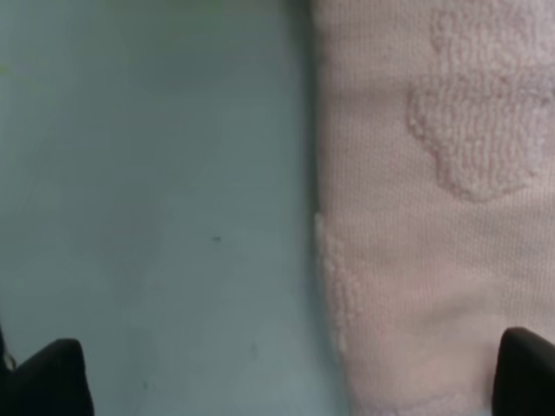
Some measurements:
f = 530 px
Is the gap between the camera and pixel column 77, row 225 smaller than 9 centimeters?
No
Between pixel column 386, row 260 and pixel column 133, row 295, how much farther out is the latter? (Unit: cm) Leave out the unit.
2.2
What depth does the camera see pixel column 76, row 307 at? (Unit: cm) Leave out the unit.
14.9
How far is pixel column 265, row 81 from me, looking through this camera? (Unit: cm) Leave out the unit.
12.2
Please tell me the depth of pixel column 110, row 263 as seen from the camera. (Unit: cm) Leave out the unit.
14.3
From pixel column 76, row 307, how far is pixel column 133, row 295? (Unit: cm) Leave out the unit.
1.7
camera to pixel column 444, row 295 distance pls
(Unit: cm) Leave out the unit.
12.5
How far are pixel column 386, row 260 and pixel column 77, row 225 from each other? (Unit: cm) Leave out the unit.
8.1
